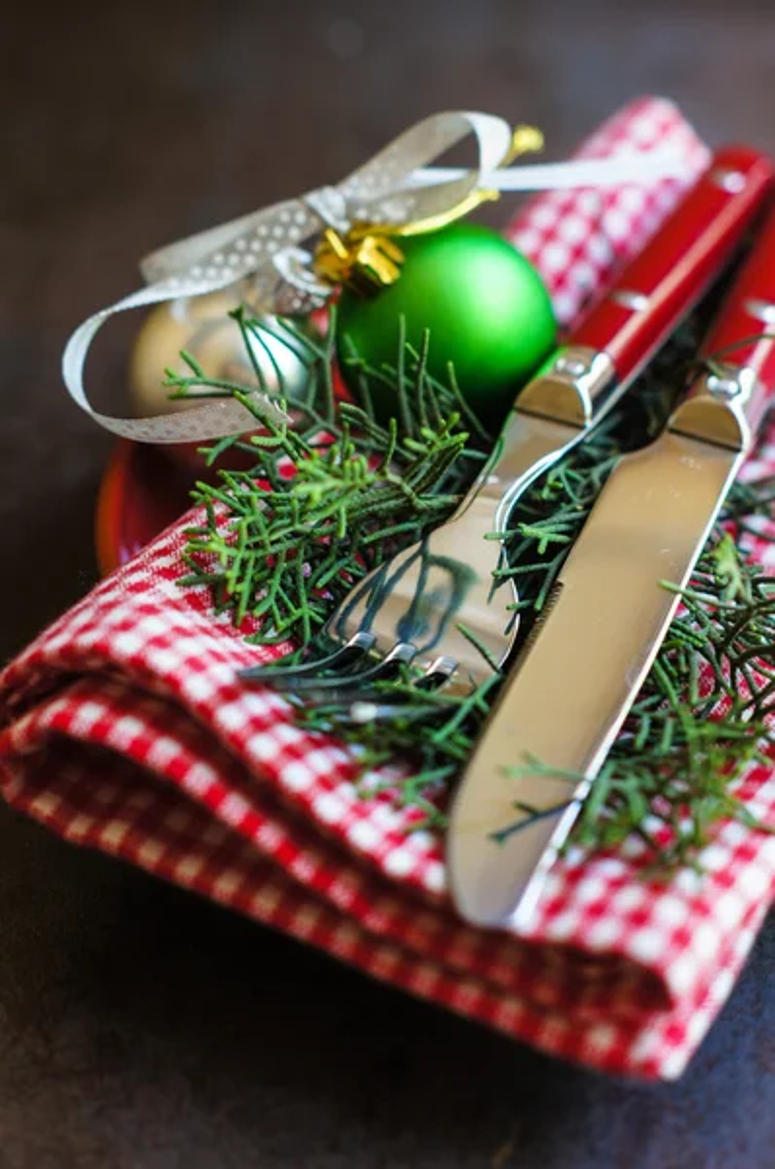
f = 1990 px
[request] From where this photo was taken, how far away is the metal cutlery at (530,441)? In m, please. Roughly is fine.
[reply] 0.47 m
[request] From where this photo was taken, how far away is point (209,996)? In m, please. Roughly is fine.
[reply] 0.43 m
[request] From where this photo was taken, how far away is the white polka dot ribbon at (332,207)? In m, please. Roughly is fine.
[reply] 0.53 m
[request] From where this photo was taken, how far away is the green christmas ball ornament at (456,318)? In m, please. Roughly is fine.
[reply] 0.49 m
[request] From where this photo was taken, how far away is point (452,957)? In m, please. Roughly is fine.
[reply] 0.39 m
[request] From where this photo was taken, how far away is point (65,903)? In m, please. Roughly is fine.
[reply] 0.45 m
